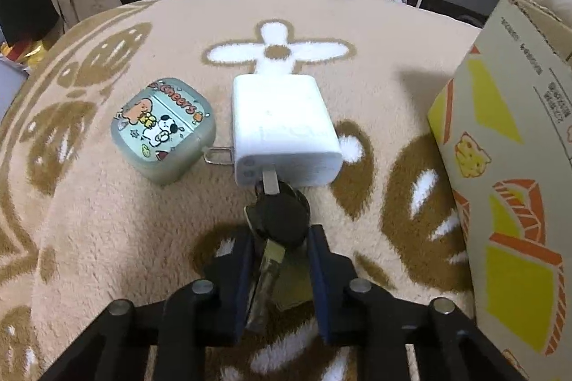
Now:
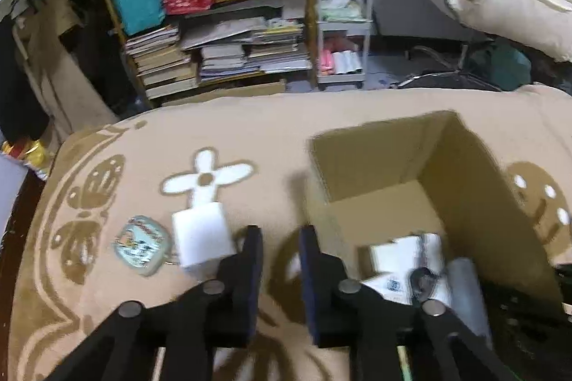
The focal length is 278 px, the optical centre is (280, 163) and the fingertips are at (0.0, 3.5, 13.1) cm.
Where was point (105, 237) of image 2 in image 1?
[100, 119]
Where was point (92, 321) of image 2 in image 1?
[55, 258]
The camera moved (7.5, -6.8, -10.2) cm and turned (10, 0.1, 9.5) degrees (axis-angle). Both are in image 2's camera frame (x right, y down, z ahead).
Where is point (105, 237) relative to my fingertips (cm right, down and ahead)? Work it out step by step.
In image 1: (100, 119)
Lens distortion: too large to triangulate
Estimated depth ≈ 28.0 cm
Right of the camera ≈ -21.4 cm
Down from the camera ≈ 9.1 cm
Offset = (right, down, depth) − fingertips = (-21.4, 9.1, 28.0) − (0.0, 3.5, 13.1) = (-21.4, 5.6, 14.9) cm
If I closed now, would that point be between the fingertips? no
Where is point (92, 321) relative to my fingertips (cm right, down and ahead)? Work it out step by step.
In image 1: (55, 258)
Lens distortion: too large to triangulate
Estimated depth ≈ 21.0 cm
Right of the camera ≈ -20.3 cm
Down from the camera ≈ 17.1 cm
Offset = (right, down, depth) − fingertips = (-20.3, 17.1, 21.0) − (0.0, 3.5, 13.1) = (-20.3, 13.6, 7.9) cm
If I closed now, would that point be between the fingertips? no
